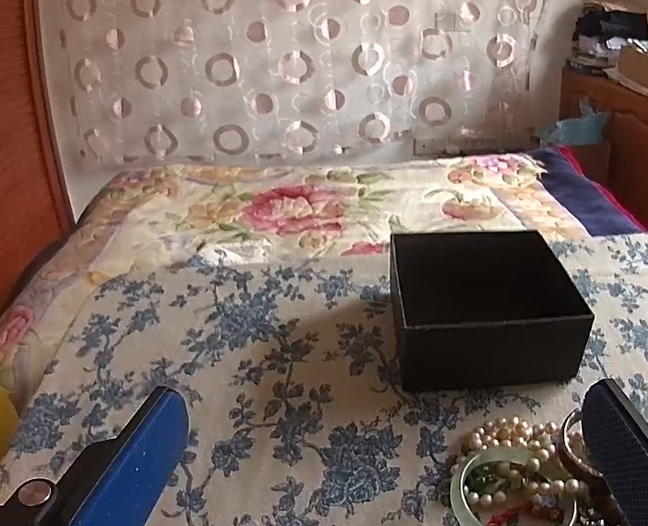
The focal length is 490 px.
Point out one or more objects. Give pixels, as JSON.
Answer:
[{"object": "box", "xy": [487, 314]}]

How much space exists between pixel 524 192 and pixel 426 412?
1.17 m

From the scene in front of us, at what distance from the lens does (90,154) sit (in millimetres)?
2127

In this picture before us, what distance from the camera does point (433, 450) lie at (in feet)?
0.90

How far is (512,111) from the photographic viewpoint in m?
2.13

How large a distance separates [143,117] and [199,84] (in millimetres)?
305

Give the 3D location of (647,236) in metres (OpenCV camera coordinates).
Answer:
(0.371, -0.029, 0.477)

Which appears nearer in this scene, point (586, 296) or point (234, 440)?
point (234, 440)

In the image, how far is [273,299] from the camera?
43.2 cm

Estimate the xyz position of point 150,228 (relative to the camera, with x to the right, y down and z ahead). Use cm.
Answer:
(-43.8, -8.4, 117.6)

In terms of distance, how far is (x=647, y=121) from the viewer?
151.9cm

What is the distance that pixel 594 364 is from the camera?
0.32 meters

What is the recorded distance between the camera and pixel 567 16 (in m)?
1.94

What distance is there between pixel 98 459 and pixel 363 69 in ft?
7.14

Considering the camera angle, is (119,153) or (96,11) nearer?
(96,11)

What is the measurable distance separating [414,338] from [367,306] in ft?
0.40

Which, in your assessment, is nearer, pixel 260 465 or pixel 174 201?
pixel 260 465

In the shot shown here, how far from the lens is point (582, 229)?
110.0 centimetres
